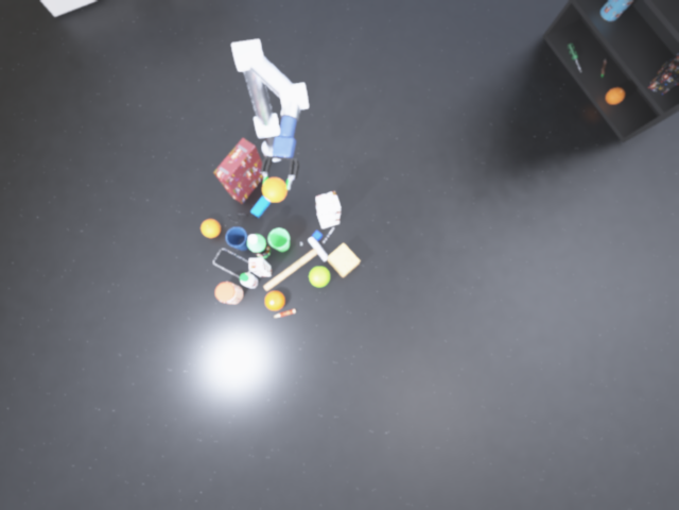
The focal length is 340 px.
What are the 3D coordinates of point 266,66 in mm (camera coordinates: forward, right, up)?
(1044, -224, 580)

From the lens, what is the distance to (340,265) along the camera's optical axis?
1312 millimetres

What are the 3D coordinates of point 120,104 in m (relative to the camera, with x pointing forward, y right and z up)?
(1.493, -0.966, 0.662)

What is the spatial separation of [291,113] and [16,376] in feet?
4.574

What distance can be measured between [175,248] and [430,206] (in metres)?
1.072

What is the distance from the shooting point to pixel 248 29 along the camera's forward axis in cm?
159.4

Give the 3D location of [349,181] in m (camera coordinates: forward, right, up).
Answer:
(1.460, 0.043, 0.318)

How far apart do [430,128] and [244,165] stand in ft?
2.765

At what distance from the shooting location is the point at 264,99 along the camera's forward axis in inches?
45.78

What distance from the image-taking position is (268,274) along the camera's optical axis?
1330 millimetres

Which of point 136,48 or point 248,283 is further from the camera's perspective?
point 136,48

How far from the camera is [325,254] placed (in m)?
1.367

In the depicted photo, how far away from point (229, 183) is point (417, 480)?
1.280m

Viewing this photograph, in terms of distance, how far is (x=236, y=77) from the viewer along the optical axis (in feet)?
5.056

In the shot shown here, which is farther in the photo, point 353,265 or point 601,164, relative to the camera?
point 601,164

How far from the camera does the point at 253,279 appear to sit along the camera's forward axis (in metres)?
1.271

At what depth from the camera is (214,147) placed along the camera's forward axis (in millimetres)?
1469

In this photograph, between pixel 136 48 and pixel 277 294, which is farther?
pixel 136 48

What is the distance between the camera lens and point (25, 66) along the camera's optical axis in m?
1.514

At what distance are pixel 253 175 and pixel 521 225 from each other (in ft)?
3.751

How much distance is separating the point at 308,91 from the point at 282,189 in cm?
70.8
